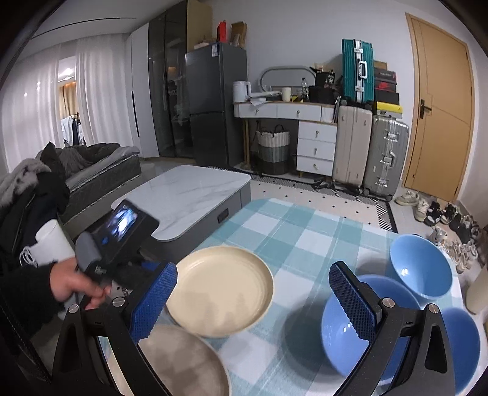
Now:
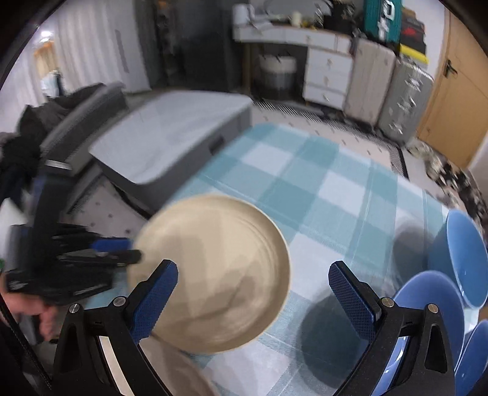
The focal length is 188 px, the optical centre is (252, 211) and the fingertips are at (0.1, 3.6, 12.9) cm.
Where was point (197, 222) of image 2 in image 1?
[209, 264]
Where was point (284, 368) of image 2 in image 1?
[273, 353]
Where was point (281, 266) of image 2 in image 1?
[268, 287]
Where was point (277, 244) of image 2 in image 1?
[266, 274]
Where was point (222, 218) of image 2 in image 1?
[227, 261]
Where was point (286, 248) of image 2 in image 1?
[271, 275]
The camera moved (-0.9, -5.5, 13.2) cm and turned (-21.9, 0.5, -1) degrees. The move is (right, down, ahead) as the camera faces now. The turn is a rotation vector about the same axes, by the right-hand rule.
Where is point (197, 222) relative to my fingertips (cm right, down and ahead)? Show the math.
Same point in image 1: (209, 264)
Lens distortion: too large to triangulate
Estimated depth: about 23.9 cm
Right of the camera: about -7.3 cm
Down from the camera: about 1.5 cm
Offset = (right, down, depth) - fingertips = (-7.3, 1.5, 23.9) - (0.1, 3.6, 12.9) = (-7.4, -2.1, 11.0) cm
Is that point where the fingertips would close? no
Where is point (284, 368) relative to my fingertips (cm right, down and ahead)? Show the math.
Same point in image 1: (273, 353)
Lens distortion: too large to triangulate
Estimated depth: about 14.9 cm
Right of the camera: about 3.5 cm
Down from the camera: about 17.2 cm
Offset = (right, down, depth) - fingertips = (3.5, 17.2, 14.9) - (0.1, 3.6, 12.9) = (3.4, 13.6, 2.0) cm
Is that point where the fingertips would close? no
